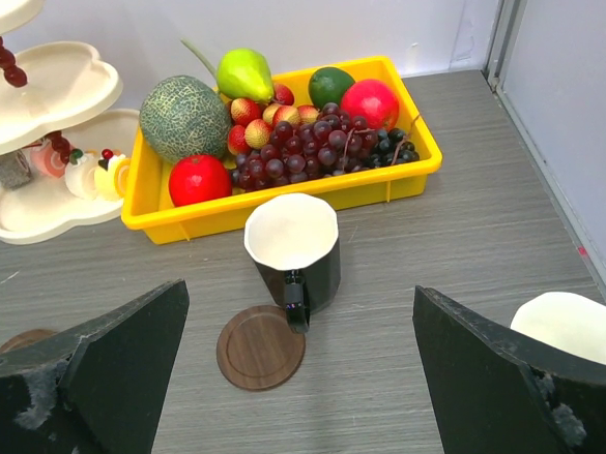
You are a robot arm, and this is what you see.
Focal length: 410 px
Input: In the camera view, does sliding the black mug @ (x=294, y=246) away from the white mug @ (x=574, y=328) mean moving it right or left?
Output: left
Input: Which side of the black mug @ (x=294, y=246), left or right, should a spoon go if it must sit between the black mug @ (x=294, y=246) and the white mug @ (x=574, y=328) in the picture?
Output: right
